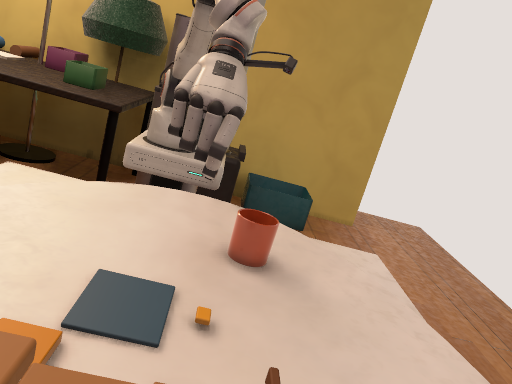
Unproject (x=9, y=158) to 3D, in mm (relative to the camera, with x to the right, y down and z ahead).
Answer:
(-1912, -260, 3469)

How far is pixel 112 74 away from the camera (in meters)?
3.890

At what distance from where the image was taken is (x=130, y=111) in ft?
13.060

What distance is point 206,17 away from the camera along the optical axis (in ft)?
3.842

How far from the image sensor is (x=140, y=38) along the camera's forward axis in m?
3.375

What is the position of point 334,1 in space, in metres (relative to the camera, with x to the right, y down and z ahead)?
(0.666, -1.616, 3.795)

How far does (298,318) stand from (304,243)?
1.263ft

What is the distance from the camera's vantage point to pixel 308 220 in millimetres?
4131

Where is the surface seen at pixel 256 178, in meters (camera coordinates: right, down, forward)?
(0.005, -0.123, 4.082)

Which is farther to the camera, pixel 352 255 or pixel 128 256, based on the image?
pixel 352 255

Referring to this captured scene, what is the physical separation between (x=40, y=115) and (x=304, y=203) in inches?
96.47

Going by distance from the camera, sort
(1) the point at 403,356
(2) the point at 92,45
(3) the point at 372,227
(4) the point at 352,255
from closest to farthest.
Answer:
(1) the point at 403,356, (4) the point at 352,255, (2) the point at 92,45, (3) the point at 372,227

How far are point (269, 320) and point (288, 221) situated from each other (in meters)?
3.014

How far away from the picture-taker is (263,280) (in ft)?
2.849

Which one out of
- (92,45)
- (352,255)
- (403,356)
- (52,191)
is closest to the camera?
(403,356)

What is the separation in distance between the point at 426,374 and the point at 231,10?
2.202 feet

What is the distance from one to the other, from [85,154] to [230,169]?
5.138ft

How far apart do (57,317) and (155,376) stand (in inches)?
6.36

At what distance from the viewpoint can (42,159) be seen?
11.757 ft

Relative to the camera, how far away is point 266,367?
2.011 feet

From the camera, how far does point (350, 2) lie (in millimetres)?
3802

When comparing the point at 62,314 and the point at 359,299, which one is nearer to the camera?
the point at 62,314

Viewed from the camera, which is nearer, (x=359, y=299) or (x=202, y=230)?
(x=359, y=299)
